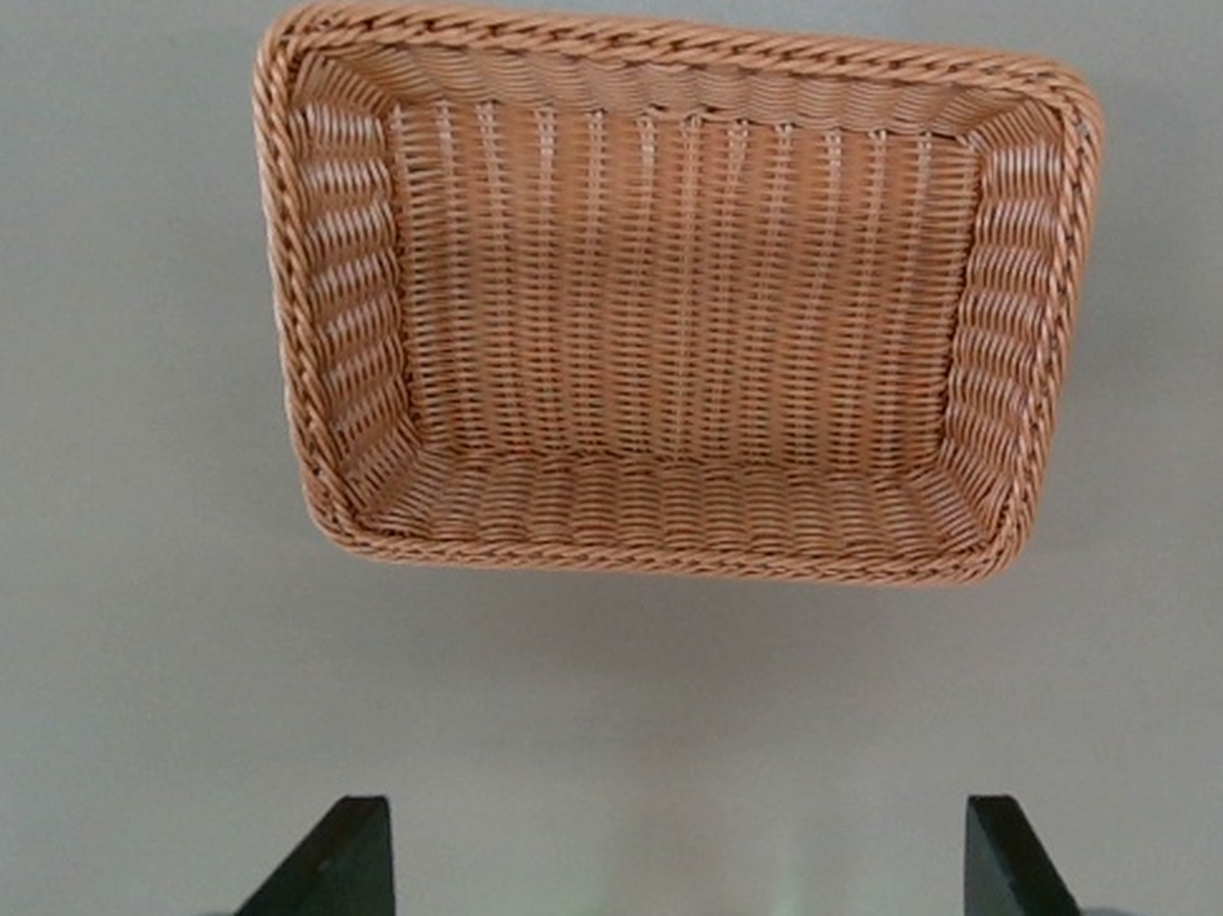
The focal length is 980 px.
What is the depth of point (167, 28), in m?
0.43
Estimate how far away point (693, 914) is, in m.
0.64
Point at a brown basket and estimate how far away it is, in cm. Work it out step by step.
Position in the image: (333, 290)
Opposite edges: (272, 272), (1070, 329)
Apparent size = √((1070 - 272)² + (329 - 272)²) = 800 px
Actual size ≈ 34.1 cm
Depth = focal length × actual size / apparent size = 980 × 34.1 / 800 = 41.8 cm
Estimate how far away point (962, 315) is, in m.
0.49
